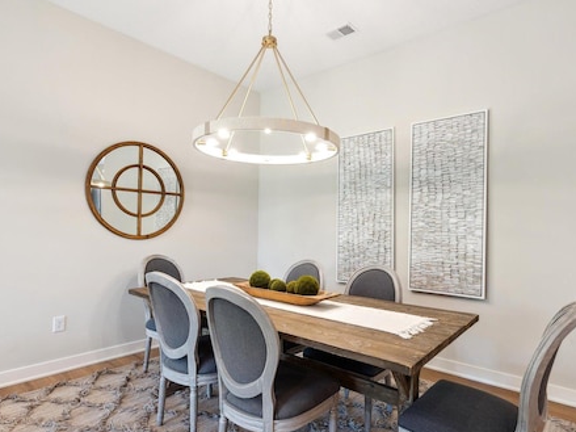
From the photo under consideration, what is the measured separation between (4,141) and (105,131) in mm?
723

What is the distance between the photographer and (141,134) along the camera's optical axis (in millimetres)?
3484

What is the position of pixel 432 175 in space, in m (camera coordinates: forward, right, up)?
(2.93, 1.26, 0.34)

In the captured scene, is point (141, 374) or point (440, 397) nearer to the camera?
point (440, 397)

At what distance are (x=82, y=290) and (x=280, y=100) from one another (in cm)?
295

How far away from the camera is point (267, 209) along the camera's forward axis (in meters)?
4.41

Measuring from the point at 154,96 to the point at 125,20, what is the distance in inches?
25.5

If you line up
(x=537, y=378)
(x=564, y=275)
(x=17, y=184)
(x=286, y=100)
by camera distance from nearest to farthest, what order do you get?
(x=537, y=378), (x=564, y=275), (x=17, y=184), (x=286, y=100)

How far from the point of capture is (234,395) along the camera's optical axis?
155 centimetres

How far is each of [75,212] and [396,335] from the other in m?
2.82

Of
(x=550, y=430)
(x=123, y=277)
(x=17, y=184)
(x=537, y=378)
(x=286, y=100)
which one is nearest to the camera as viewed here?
(x=537, y=378)

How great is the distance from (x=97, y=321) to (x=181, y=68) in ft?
8.60

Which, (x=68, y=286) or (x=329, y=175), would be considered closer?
(x=68, y=286)

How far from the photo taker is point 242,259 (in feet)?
14.2

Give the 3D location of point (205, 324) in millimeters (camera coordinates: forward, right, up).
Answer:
(2250, -528, -715)

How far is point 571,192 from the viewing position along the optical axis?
7.61 ft

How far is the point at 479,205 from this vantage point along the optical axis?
268cm

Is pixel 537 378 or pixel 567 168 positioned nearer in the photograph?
pixel 537 378

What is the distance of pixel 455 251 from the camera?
9.10 ft

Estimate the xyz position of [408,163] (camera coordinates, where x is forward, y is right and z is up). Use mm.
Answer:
(3122, 1113, 470)

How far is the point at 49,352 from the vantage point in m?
2.90

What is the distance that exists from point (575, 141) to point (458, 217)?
92 centimetres

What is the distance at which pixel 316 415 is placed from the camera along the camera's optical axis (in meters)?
1.51
